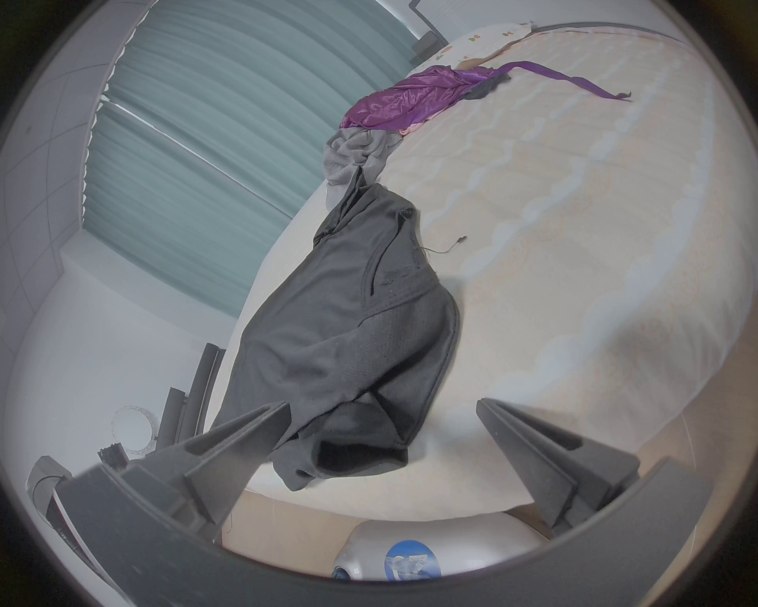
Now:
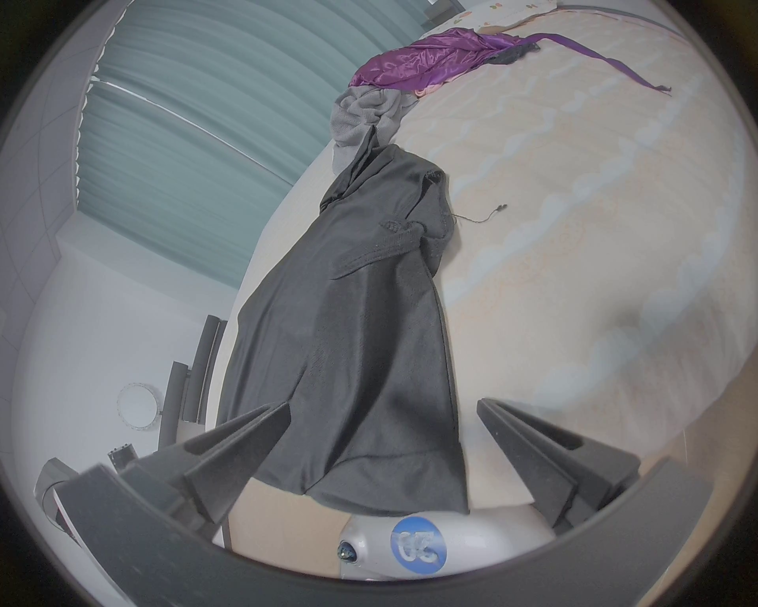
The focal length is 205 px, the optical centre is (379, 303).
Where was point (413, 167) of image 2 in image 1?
[391, 205]
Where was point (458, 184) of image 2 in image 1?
[427, 219]
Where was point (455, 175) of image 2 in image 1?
[426, 210]
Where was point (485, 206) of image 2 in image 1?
[448, 238]
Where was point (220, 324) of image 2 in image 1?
[218, 353]
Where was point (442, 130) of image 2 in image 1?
[418, 168]
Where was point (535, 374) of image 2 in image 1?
[485, 382]
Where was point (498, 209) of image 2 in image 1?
[458, 240]
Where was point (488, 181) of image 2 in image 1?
[452, 215]
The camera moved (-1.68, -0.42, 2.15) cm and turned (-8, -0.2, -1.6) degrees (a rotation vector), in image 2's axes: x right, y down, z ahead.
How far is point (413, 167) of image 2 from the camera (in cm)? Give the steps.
In image 1: (391, 205)
Lens distortion: too large to triangulate
Depth ≈ 19.3 cm
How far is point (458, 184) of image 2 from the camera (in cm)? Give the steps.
In image 1: (427, 219)
Lens distortion: too large to triangulate
Depth ≈ 15.2 cm
